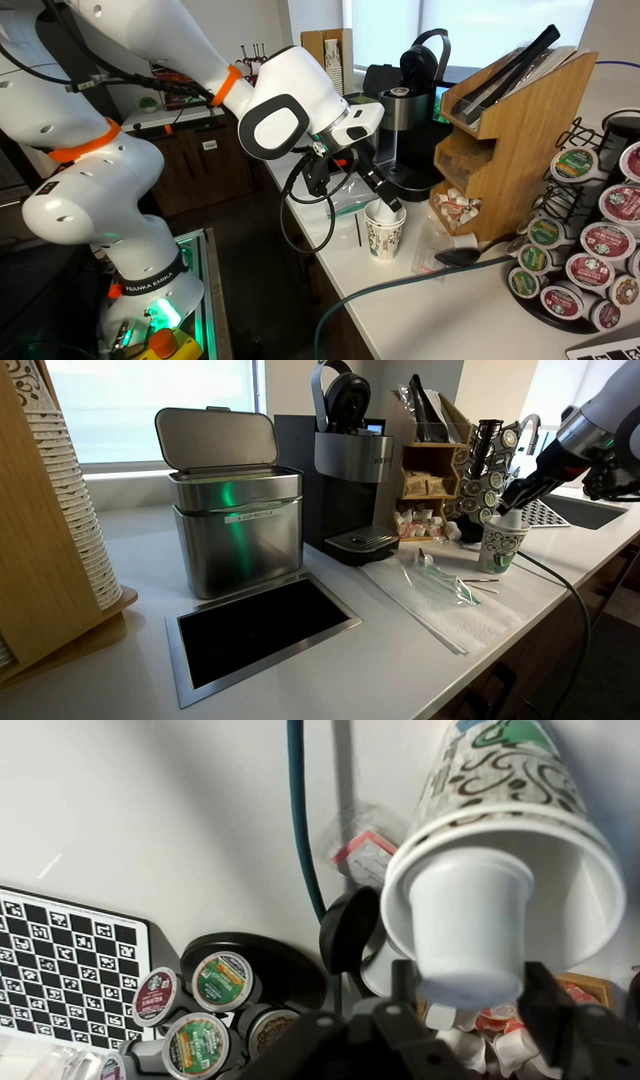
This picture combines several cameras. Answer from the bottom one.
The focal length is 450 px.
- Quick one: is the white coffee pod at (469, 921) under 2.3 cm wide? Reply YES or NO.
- NO
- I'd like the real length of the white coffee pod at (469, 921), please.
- 5.8 cm
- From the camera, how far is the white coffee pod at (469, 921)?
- 15.1 cm
